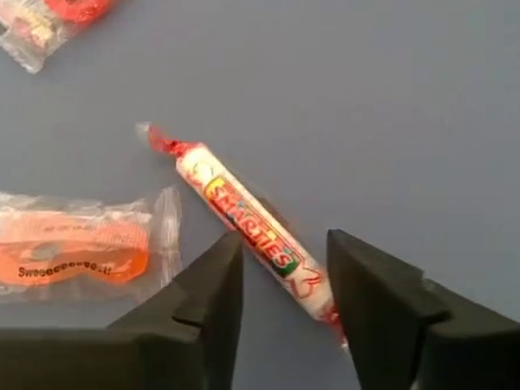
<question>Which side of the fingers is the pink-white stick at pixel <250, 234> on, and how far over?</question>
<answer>left 9 mm</answer>
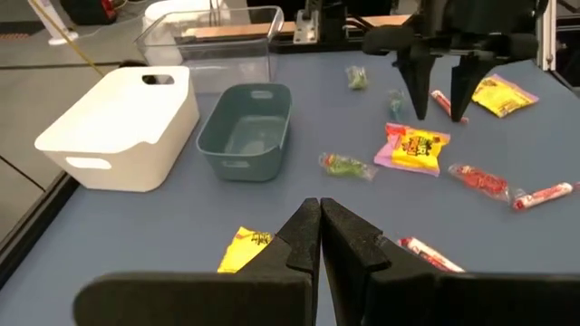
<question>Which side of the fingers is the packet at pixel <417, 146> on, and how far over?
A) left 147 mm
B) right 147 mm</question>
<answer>B</answer>
